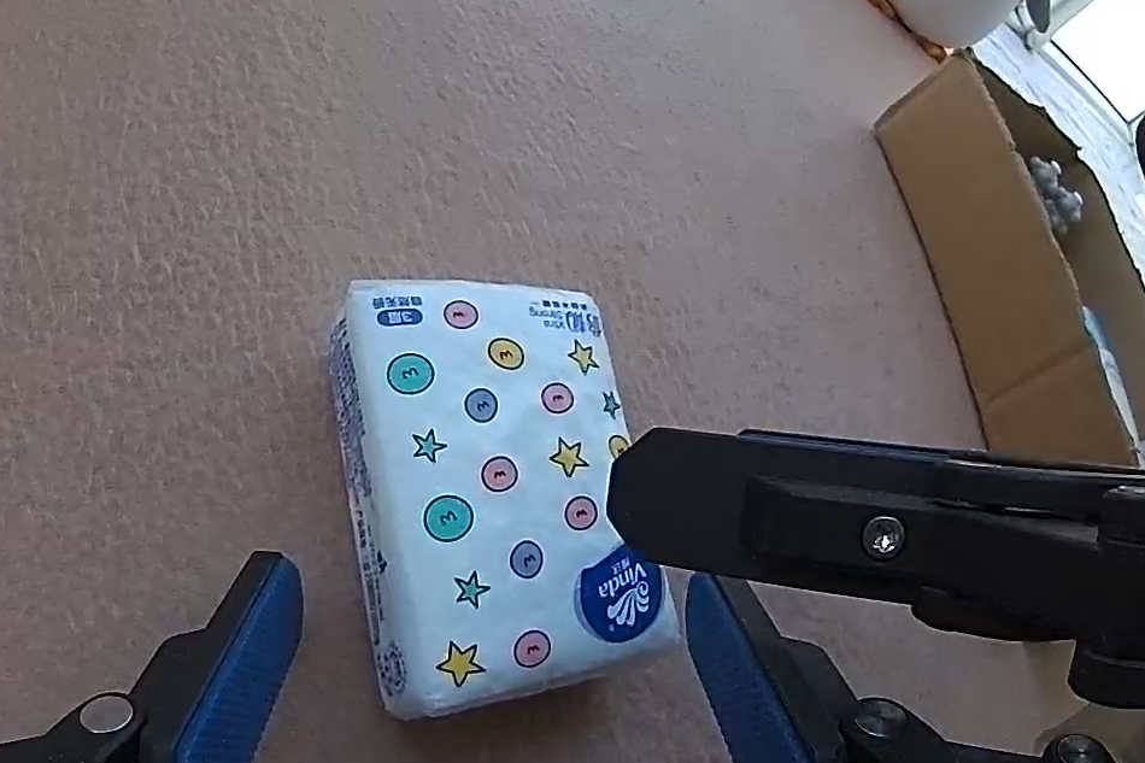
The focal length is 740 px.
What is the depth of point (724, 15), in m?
0.30
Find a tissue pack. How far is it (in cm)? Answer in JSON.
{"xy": [491, 500], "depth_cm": 12.3}
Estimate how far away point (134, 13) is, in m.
0.17
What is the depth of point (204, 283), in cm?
14.6
